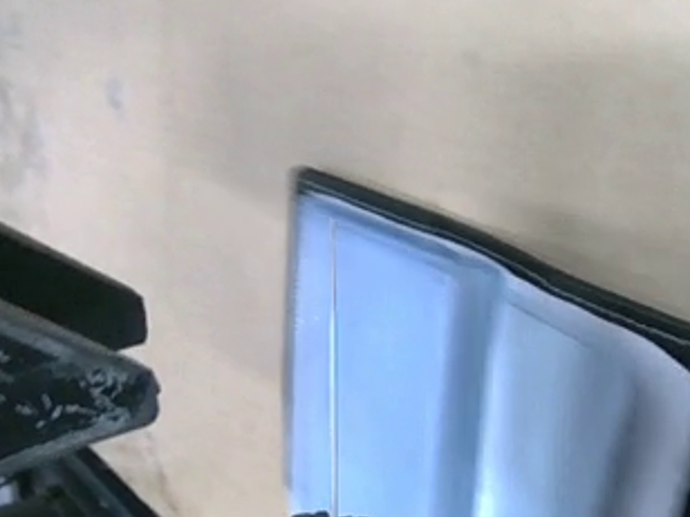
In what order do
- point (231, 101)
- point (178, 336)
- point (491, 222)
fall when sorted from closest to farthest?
point (491, 222) < point (231, 101) < point (178, 336)

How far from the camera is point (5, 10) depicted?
1.612 ft

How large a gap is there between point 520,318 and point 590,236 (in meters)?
0.022

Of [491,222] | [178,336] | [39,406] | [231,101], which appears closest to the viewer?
[39,406]

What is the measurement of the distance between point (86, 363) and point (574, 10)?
0.381 ft

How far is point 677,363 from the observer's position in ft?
0.557

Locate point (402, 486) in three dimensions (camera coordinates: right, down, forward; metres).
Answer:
(0.014, 0.056, 0.236)

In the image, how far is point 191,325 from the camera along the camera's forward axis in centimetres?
36.0

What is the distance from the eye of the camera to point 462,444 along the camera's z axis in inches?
8.55

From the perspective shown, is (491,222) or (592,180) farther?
(491,222)

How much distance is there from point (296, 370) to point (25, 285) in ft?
0.266

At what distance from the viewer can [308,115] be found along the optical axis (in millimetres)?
272

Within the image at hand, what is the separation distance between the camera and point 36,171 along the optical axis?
0.487 m

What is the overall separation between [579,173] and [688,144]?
2.6 centimetres

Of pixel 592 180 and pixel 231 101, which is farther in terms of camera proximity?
pixel 231 101

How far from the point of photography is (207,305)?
345mm

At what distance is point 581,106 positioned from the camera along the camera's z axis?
0.627 ft

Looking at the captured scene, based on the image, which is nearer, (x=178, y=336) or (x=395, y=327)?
(x=395, y=327)

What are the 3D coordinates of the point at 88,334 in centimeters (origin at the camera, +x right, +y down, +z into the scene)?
(-6.3, 1.9, 23.8)

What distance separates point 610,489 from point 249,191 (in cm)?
16.2

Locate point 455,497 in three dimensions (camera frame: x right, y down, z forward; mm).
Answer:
(26, 56, 221)

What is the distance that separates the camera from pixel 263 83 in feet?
0.953

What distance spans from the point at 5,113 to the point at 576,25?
39.3 cm
